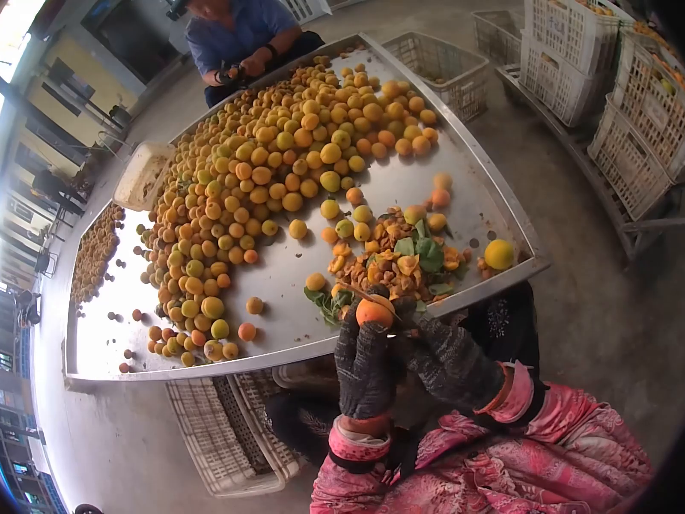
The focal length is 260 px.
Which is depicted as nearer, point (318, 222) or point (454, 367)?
point (454, 367)

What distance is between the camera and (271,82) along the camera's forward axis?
832 millimetres

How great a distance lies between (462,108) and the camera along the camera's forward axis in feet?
2.805

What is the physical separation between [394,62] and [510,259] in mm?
619

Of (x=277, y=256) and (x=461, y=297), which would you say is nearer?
(x=461, y=297)

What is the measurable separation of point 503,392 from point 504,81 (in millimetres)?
1211

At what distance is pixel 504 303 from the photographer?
0.387 meters

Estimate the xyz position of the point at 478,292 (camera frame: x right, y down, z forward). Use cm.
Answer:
(21.4, 5.8, 37.1)

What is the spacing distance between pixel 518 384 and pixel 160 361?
0.819 meters

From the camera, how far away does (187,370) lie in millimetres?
498

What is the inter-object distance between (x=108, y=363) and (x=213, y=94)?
3.892 feet

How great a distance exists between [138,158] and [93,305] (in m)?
0.749

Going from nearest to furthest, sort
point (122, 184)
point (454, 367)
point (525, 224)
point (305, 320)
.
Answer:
point (454, 367) → point (525, 224) → point (305, 320) → point (122, 184)

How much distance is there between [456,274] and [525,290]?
0.134 m

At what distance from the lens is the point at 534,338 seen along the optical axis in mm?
362

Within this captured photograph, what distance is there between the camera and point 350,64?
0.724m

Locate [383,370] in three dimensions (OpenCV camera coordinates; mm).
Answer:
(41, 110, 237)

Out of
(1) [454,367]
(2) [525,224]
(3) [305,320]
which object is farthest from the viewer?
(3) [305,320]

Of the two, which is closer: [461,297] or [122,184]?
[461,297]

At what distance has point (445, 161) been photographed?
20.49 inches

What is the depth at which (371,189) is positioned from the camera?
59.0cm

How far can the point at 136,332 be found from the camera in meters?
0.655

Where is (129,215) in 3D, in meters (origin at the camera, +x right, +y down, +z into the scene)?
(-1.020, -0.186, 0.949)
